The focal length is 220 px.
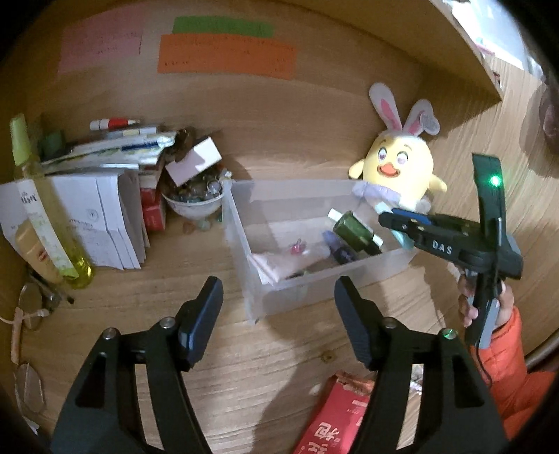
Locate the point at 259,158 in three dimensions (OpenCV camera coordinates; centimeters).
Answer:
(-3.5, -12.1, 37.3)

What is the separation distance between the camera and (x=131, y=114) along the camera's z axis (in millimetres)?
231

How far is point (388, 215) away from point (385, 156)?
0.199m

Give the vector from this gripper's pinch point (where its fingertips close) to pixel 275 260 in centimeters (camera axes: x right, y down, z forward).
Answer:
(-0.3, -0.4, 6.0)

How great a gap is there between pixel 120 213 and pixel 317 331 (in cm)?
24.2

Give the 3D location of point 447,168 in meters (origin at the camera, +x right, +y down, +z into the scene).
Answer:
(0.360, -0.123, 0.343)

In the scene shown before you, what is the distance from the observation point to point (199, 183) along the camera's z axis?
10.90 inches

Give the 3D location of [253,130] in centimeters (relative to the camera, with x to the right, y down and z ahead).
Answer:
(-4.3, -15.9, 33.4)

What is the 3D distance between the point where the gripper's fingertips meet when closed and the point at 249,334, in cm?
11.2

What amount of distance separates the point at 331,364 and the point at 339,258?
0.142 metres

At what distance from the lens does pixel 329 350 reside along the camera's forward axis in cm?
20.1

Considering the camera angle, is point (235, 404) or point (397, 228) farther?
point (397, 228)

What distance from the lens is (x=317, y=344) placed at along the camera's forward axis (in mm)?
206

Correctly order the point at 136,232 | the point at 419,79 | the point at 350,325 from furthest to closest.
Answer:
the point at 419,79, the point at 136,232, the point at 350,325

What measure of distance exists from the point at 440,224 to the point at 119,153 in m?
0.377

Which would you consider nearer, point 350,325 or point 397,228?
point 350,325

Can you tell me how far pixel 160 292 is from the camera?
215mm

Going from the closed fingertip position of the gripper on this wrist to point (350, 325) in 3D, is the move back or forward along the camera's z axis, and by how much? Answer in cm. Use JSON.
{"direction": "back", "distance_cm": 4.7}

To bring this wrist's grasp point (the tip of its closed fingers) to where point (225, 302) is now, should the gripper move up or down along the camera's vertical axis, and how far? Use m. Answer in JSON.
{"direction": "down", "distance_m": 0.052}

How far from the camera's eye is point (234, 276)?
256 millimetres

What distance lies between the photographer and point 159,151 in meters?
0.186

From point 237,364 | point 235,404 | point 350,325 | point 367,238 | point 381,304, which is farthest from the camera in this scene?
point 367,238

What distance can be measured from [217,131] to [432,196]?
46.1 cm

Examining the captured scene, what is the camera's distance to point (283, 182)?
29.6 centimetres

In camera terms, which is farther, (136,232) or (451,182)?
(451,182)

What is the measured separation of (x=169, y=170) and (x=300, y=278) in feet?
0.690

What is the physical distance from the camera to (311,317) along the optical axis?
231 mm
